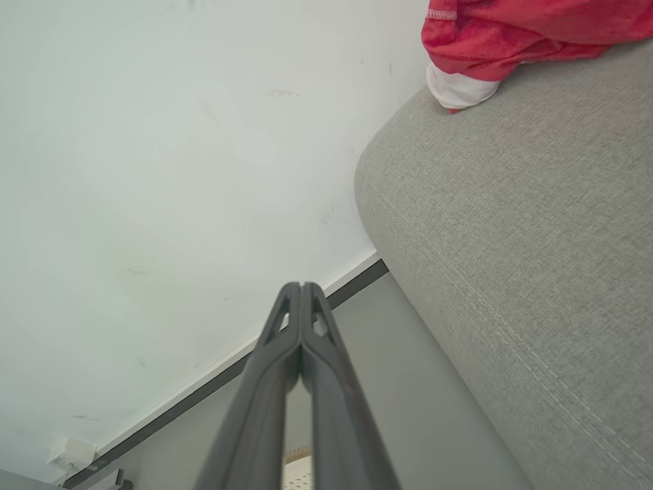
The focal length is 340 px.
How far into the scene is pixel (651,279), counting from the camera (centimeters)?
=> The depth of pixel (651,279) is 15.2 centimeters.
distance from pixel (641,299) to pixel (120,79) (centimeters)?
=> The direct distance between pixel (641,299) and pixel (120,79) works out to 61.3 centimeters.
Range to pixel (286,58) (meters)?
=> The range from the camera to pixel (286,58) is 0.515 meters.
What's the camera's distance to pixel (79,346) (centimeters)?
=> The range from the camera to pixel (79,346) is 68.1 centimeters.
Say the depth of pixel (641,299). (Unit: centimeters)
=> Pixel (641,299) is at a depth of 15.1 centimeters.
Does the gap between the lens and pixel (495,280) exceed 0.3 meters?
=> nope
